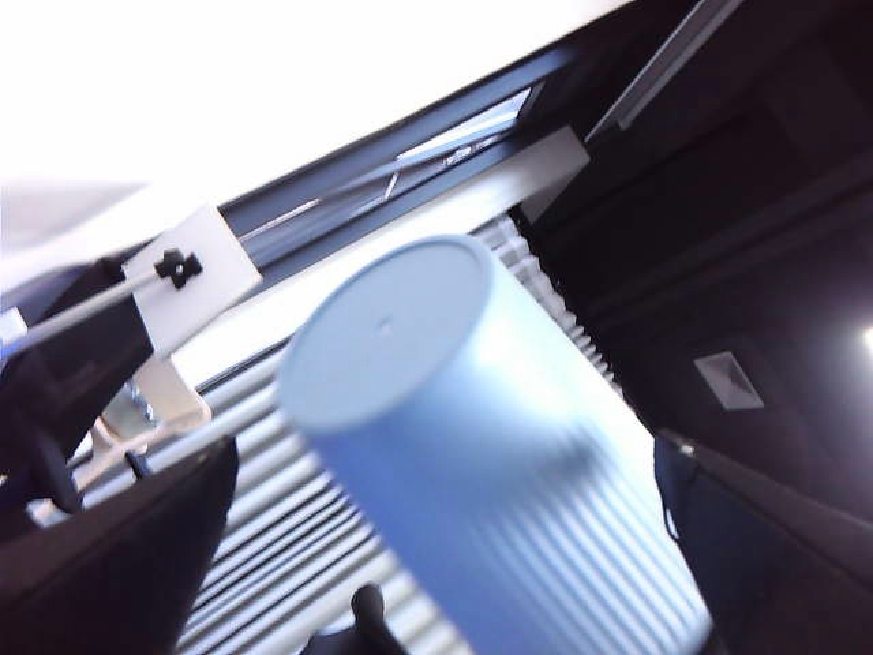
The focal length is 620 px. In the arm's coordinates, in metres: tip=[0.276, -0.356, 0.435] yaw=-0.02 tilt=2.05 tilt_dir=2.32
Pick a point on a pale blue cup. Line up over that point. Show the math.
Pale blue cup: pixel (464, 450)
Where the gripper would land: (446, 453)
Error right in the image ≈ 0.002 m
Error up in the image ≈ 0.000 m
Image right, in the arm's axes = (cos(yaw), sin(yaw)) = (cos(-0.02), sin(-0.02)) = (1.000, -0.020)
Image up, in the arm's axes = (-sin(yaw), cos(yaw)) = (0.020, 1.000)
Move = error right * image right + error up * image up = 0.002 * (1.000, -0.020) + 0.000 * (0.020, 1.000) = (0.002, 0.000) m
Target = tip + move = (0.276, -0.356) + (0.002, 0.000) = (0.278, -0.356) m
Distance to move = sqrt(0.002^2 + 0.000^2) = 0.002 m
Lined up before the move (within 0.02 m)? 0.002 < 0.02, so yes
